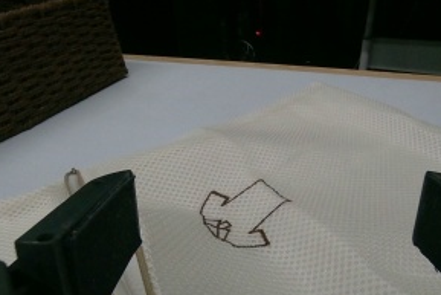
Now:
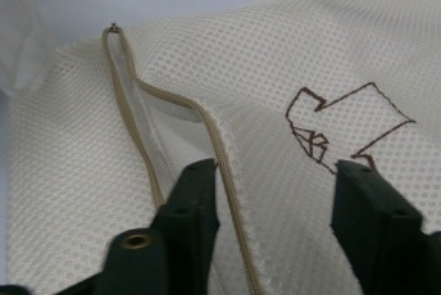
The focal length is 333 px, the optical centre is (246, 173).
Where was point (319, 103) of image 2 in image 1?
[224, 199]
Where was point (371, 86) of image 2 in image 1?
[260, 182]
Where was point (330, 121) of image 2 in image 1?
[233, 211]
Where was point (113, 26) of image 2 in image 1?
[73, 170]
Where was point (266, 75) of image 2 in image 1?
[183, 187]
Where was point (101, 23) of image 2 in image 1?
[64, 170]
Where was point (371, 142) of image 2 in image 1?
[262, 220]
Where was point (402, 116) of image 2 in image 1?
[282, 199]
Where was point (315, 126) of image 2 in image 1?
[221, 216]
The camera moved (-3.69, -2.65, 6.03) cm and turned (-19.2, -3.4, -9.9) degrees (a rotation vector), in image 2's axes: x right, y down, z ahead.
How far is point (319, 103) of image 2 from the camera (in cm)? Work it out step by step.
Same point in image 1: (224, 199)
Lens distortion: small
With the camera's turn undone = (224, 199) rotated by (19.2, 3.4, 9.9) degrees = (249, 83)
Parallax in x = 249 − 319 = -70 px
Pixels from centre = 249 − 246 = 3 px
Depth = (focal length × move right − pixels from centre × move ahead) / parallax = (333 × (-3.69) − 3 × 6.03) / (-70) = (-1228.77 − 18.09) / (-70) = -1246.86 / (-70) = 17.8 cm
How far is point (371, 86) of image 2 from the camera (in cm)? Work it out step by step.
Same point in image 1: (260, 182)
Lens distortion: small
With the camera's turn undone = (260, 182) rotated by (19.2, 3.4, 9.9) degrees = (289, 72)
Parallax in x = 289 − 371 = -82 px
Pixels from centre = 289 − 246 = 43 px
Depth = (focal length × move right − pixels from centre × move ahead) / parallax = (333 × (-3.69) − 43 × 6.03) / (-82) = (-1228.77 − 259.29) / (-82) = -1488.06 / (-82) = 18.1 cm
